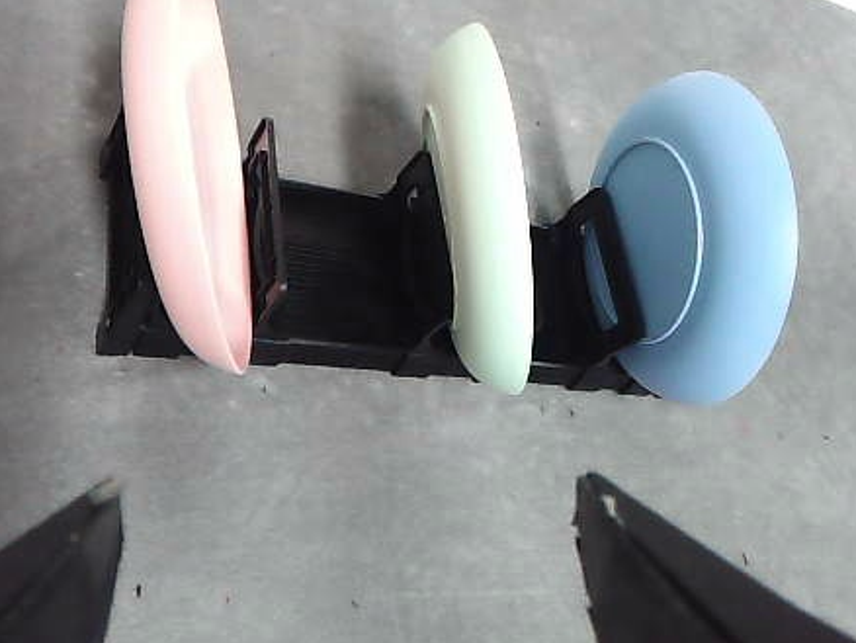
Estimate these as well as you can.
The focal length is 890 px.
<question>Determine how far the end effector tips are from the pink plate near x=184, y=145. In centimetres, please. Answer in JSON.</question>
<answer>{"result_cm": 22.2}</answer>
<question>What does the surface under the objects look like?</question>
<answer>It is a flat, mottled grey surface with a few small dark specks on it.</answer>
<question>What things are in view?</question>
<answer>A pink plate, a pale green plate, a blue plate, a black rack and two dark gripper fingers</answer>
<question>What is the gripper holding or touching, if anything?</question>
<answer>Nothing; its fingers are open and empty</answer>
